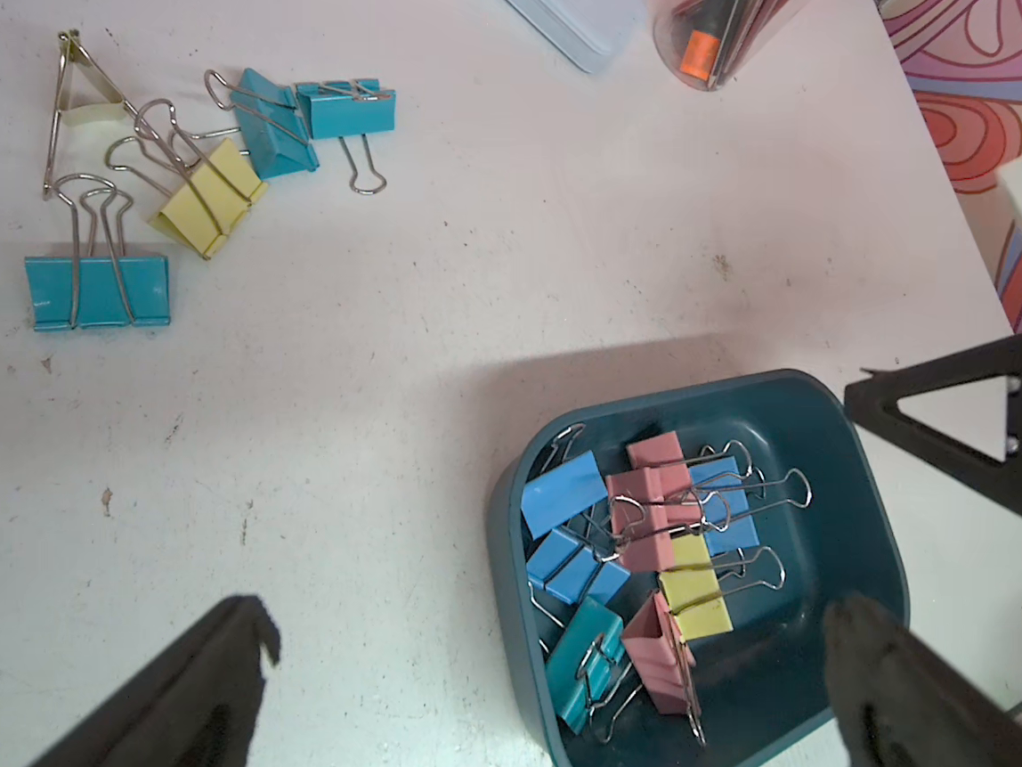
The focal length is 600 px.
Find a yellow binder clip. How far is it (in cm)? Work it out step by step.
Location: (203, 209)
Opposite edges: (132, 134), (240, 220)
Size in pixels = sqrt((240 - 132)^2 + (220 - 134)^2) = 138 px
Physical size ≈ 7.0 cm
Distance = focal length * physical size / size in pixels = 600 * 7.0 / 138 = 30.4 cm
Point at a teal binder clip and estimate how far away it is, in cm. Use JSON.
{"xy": [85, 291], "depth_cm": 26.7}
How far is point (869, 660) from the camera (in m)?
0.08
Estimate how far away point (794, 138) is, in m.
0.57
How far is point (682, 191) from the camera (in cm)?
47.5
